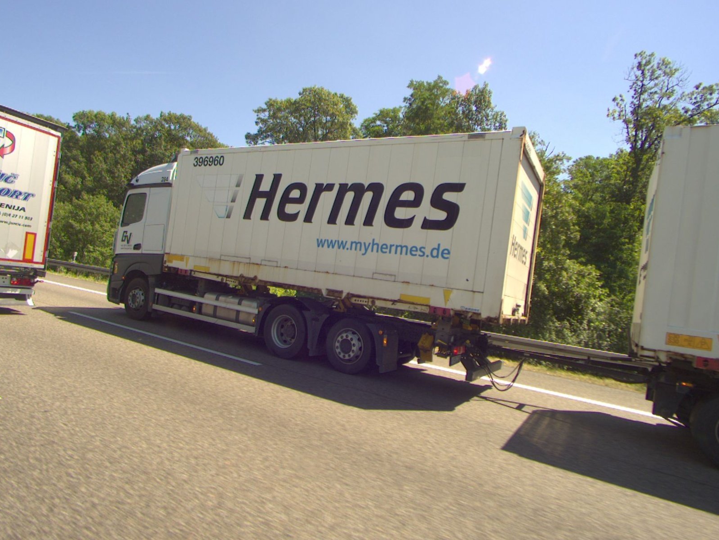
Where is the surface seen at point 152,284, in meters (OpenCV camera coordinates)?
(-4.90, 0.33, 10.28)

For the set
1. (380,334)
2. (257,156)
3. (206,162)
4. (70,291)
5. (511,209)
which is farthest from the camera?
(70,291)

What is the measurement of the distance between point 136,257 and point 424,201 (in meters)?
7.45

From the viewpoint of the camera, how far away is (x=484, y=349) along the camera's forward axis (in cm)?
658

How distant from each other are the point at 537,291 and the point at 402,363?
229 cm

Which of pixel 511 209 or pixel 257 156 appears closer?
pixel 511 209

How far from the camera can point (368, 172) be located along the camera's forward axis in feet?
24.9

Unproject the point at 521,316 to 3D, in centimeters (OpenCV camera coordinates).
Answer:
(222, 62, 619)

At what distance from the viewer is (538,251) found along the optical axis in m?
6.20

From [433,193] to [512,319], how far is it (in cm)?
216

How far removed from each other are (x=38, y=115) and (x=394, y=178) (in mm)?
6494

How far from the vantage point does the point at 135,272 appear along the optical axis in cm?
1043

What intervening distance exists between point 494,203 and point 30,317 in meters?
8.76

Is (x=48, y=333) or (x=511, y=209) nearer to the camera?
(x=511, y=209)

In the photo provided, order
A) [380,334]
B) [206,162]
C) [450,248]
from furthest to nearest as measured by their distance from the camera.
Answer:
[206,162] > [380,334] > [450,248]

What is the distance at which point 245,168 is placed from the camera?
29.3ft

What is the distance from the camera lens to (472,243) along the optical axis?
6.61 meters

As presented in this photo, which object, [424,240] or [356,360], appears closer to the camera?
[424,240]

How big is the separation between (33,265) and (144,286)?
8.46 feet

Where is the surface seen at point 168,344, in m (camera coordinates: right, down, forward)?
(-3.47, 1.31, 7.88)

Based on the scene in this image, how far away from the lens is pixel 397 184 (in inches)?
285

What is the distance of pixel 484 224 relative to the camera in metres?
6.50

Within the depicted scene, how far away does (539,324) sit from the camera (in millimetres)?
6087
